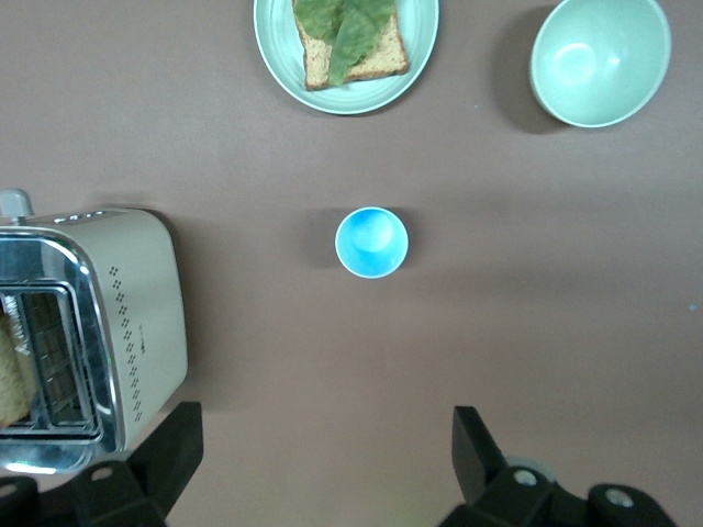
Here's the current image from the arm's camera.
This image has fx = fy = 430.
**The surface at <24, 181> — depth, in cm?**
Around 53.3 centimeters.

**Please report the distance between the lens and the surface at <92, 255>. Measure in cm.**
Around 38.5 centimeters.

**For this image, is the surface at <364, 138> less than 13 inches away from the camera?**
No.

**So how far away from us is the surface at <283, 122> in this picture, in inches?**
Around 19.9 inches.

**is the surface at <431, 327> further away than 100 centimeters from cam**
No.

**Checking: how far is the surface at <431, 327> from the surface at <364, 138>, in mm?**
Around 255 millimeters.

